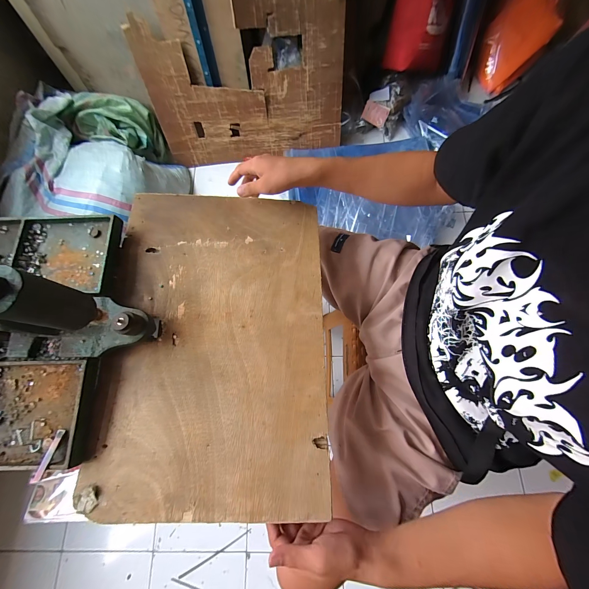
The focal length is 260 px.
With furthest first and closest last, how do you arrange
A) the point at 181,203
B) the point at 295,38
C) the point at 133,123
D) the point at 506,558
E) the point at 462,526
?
the point at 133,123 → the point at 295,38 → the point at 181,203 → the point at 462,526 → the point at 506,558

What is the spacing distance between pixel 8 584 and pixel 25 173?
1625 millimetres

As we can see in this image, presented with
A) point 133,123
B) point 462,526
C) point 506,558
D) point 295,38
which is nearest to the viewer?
point 506,558

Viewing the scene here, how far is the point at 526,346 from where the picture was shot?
0.253 meters

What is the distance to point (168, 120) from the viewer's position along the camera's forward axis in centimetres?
120.5

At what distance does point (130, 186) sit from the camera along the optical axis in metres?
1.026

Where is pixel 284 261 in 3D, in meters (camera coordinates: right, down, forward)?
(-0.017, -0.054, 0.436)

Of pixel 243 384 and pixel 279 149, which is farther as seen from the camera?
pixel 279 149

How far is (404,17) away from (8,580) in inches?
117.70

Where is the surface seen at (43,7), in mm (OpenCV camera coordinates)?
(-940, -1074, 991)

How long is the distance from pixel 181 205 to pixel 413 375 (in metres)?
0.489

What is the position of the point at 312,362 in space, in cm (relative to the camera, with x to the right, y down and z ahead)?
(2.6, 10.0, 38.6)

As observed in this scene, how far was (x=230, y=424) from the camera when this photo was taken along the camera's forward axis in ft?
1.181

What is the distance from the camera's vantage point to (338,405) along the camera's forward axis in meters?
0.527

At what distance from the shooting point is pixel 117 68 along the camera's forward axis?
45.05 inches

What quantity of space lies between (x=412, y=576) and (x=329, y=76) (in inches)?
60.29

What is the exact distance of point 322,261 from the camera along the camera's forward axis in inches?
21.23

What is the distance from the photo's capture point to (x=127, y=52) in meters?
1.087

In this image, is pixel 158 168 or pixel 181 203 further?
pixel 158 168

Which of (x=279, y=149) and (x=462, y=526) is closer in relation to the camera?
(x=462, y=526)

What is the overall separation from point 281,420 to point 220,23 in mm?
1349

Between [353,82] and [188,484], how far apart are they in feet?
5.524

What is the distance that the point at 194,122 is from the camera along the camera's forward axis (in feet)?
4.000
